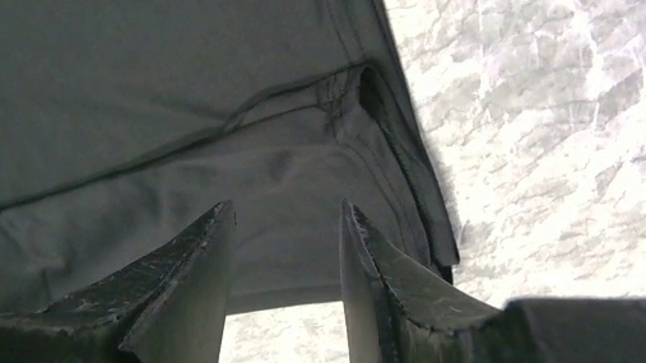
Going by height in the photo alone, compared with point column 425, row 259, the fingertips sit higher.
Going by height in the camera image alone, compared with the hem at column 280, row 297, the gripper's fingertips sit higher.
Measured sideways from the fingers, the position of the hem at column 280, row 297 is 0.01 meters left.
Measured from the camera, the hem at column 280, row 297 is 0.32 meters away.
